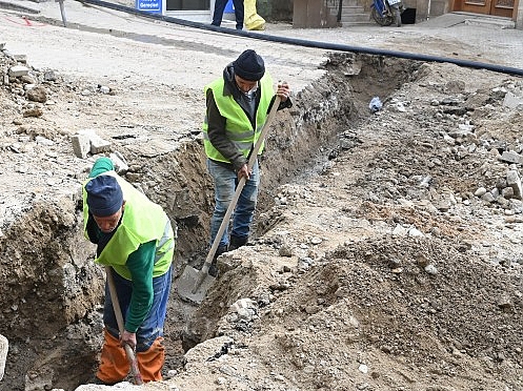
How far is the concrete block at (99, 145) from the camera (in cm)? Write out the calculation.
Edges: (90, 144), (111, 144)
Physical size ~ 19.3 cm
Apparent size = 111 - 90 = 21 px
Focal length ~ 850 px
Depth = focal length * physical size / apparent size = 850 * 19.3 / 21 = 781.2 cm
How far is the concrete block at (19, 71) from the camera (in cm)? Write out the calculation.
Edges: (7, 73), (29, 69)
Physical size ~ 23.7 cm
Apparent size = sqrt((29 - 7)**2 + (73 - 69)**2) = 22 px
Depth = focal length * physical size / apparent size = 850 * 23.7 / 22 = 915.7 cm
